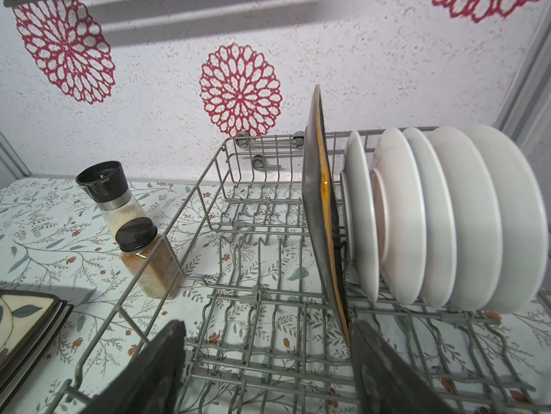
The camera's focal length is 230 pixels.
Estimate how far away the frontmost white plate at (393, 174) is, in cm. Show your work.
Real size ≈ 16.2 cm
Edge pixels: (389, 128), (410, 303)
Size in pixels = √((410 - 389)² + (303 - 128)²) = 176 px
Distance from the camera = focal length × real size / size in pixels = 230 × 16.2 / 176 = 21.2 cm
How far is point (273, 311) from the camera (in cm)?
28.7
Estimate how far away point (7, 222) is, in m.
0.509
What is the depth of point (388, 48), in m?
0.368
